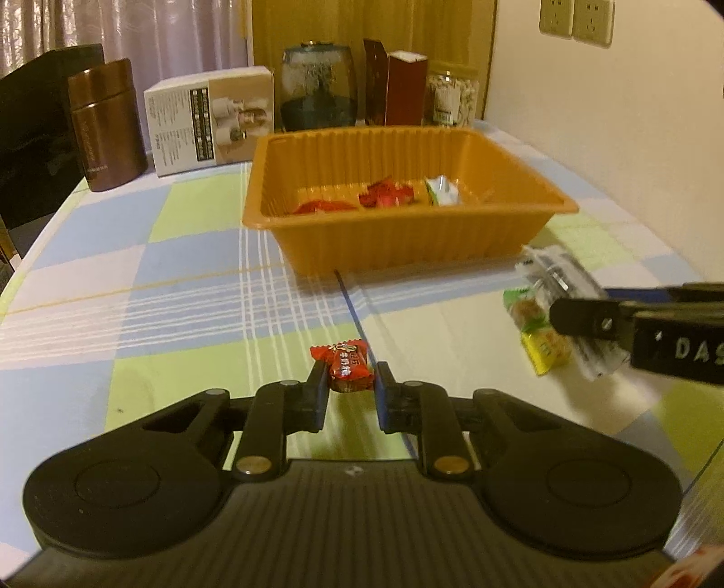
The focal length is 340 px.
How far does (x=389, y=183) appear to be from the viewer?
346mm

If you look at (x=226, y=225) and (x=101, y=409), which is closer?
(x=101, y=409)

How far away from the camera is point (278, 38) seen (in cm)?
46.3

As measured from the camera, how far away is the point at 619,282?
0.264m

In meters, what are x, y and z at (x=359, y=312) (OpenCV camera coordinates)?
(0.004, 0.018, 0.237)

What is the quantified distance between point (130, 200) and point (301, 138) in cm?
24.3

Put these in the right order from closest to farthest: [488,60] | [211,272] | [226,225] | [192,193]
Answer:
[211,272] < [226,225] < [192,193] < [488,60]

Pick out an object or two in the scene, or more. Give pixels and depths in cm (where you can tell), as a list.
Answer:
- brown canister (107, 124): 34.5 cm
- red carton (404, 88): 46.8 cm
- glass jar (319, 92)
- red candy (345, 367): 15.0 cm
- orange tray (407, 239): 24.5 cm
- white box (210, 120): 39.3 cm

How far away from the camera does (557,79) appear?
17.57 inches

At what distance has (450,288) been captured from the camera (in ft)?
0.838

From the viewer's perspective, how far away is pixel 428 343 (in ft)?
0.709

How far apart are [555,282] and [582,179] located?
45.5 centimetres

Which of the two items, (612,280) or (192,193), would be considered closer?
(612,280)

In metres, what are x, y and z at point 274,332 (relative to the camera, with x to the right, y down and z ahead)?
(-0.053, 0.031, 0.222)

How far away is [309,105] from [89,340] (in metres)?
0.425

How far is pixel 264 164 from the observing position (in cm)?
27.8

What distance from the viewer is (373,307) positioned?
24.1 centimetres

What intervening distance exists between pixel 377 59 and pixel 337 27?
11.8 centimetres
